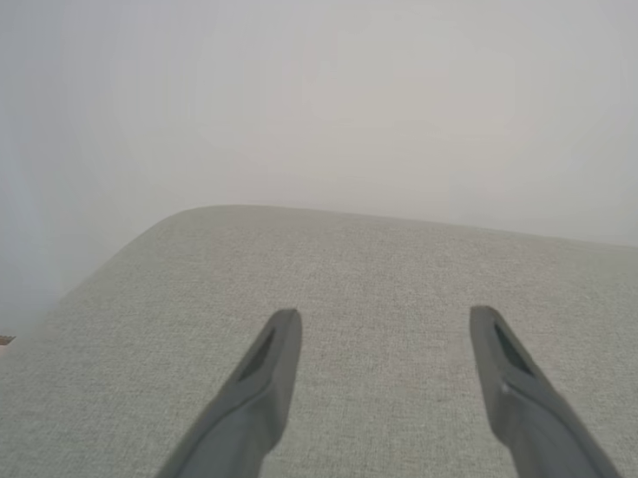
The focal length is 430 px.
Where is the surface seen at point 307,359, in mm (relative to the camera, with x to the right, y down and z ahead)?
(-8, 85, 302)

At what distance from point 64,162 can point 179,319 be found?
583 mm

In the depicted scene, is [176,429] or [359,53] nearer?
[176,429]

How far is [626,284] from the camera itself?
37.3 centimetres

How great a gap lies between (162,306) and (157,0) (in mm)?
488

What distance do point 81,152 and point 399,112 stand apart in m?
0.536

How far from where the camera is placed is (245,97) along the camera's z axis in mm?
678

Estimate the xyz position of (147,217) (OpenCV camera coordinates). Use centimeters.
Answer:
(-30.1, -3.9, 81.5)

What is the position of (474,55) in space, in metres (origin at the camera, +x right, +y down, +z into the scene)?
(0.219, -0.263, 0.581)

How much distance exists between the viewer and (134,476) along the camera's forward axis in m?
0.240

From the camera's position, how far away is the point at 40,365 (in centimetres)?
31.4

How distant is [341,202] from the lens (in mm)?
726

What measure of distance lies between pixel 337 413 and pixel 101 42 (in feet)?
2.182

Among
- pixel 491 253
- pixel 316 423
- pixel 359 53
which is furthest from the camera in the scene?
pixel 359 53

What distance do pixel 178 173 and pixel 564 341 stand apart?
65.2cm

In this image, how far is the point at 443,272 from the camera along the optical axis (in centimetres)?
39.8

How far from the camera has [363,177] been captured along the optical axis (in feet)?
2.297

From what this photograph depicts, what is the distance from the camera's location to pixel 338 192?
28.38 inches

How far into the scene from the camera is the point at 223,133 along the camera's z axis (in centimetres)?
71.3

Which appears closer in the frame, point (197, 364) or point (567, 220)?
point (197, 364)

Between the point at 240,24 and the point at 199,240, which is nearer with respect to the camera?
the point at 199,240

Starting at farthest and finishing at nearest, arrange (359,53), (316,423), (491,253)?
(359,53) → (491,253) → (316,423)

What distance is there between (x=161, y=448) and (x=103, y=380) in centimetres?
7.4
